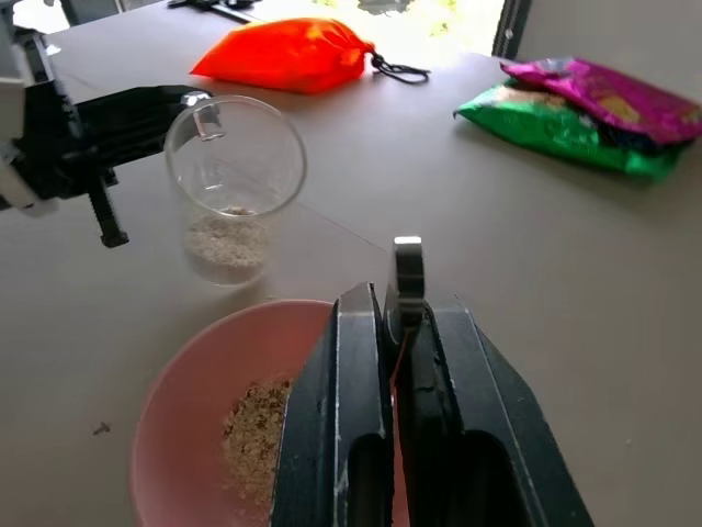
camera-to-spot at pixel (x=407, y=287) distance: 3 in
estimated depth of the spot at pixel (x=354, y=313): 3 in
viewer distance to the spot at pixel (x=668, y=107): 18 in
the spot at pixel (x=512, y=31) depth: 27 in
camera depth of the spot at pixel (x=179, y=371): 8 in
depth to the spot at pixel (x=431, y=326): 3 in
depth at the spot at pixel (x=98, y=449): 9 in
